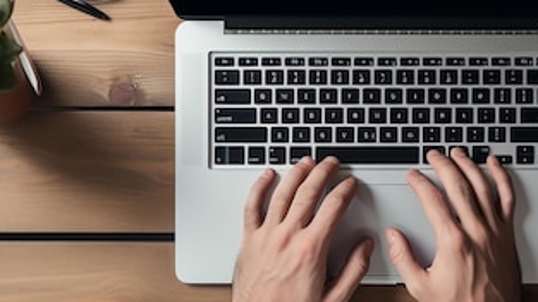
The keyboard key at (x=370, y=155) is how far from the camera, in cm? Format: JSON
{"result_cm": 84.3}

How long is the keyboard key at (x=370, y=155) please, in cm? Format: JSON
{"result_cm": 8.3}

